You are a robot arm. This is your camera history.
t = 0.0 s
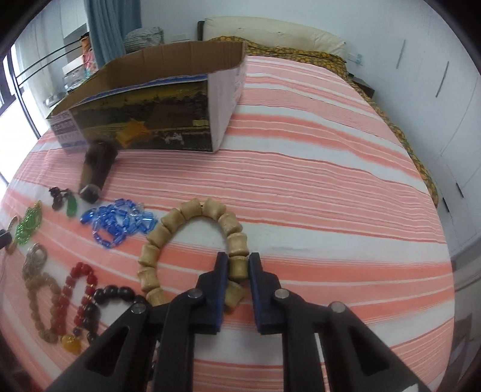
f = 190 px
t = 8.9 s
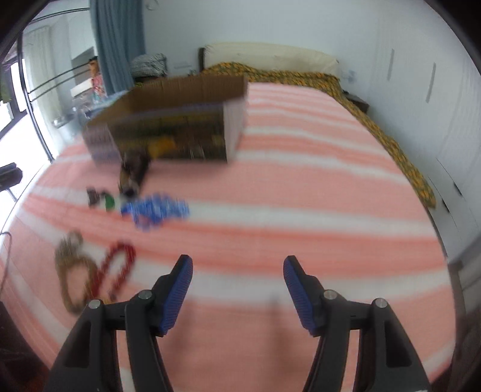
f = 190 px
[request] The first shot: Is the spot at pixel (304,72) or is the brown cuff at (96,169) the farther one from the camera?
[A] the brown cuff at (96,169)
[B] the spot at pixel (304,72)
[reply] [B]
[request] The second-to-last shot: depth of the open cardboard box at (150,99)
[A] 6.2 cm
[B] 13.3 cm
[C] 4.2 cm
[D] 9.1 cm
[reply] [B]
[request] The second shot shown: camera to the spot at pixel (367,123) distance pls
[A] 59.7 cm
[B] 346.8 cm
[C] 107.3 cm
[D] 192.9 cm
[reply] [C]
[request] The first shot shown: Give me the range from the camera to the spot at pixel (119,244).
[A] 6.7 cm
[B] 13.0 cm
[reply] [B]
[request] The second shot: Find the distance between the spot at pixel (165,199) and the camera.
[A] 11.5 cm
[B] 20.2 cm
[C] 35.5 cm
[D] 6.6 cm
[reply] [B]
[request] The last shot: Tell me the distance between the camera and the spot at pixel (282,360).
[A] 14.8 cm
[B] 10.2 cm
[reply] [B]
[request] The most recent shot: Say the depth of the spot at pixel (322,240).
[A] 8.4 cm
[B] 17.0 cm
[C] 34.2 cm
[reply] [B]
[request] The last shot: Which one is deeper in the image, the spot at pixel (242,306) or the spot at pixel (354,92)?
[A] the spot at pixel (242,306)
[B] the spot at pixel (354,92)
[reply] [B]
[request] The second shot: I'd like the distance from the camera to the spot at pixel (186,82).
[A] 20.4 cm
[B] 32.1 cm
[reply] [B]
